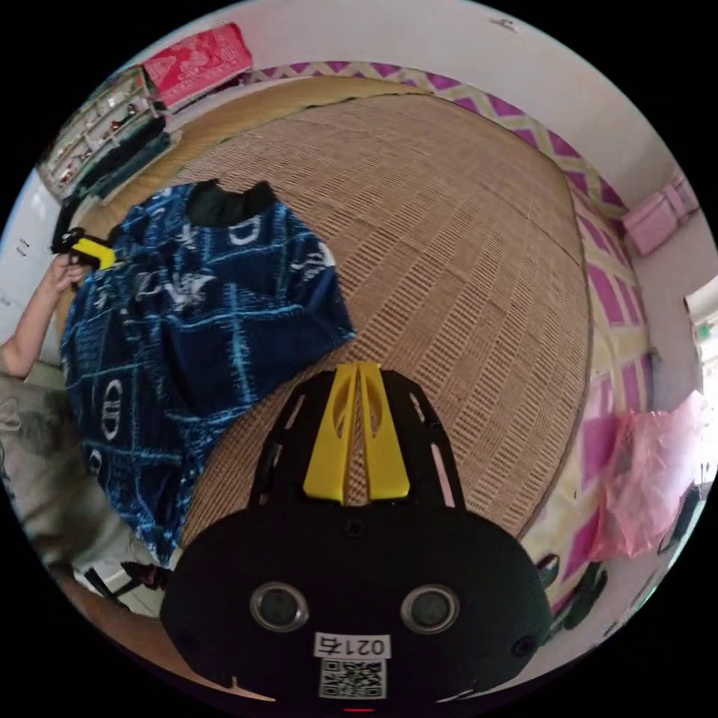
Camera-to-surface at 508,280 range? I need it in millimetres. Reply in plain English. Looks like 311 mm.
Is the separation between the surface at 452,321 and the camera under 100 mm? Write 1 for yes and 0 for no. 0
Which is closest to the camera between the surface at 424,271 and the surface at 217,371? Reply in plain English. The surface at 217,371 sits closer.
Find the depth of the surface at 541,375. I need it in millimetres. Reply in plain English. Maybe 278 mm.
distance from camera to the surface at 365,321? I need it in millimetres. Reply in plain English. Depth: 277 mm.
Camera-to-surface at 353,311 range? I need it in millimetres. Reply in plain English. Looks like 278 mm.
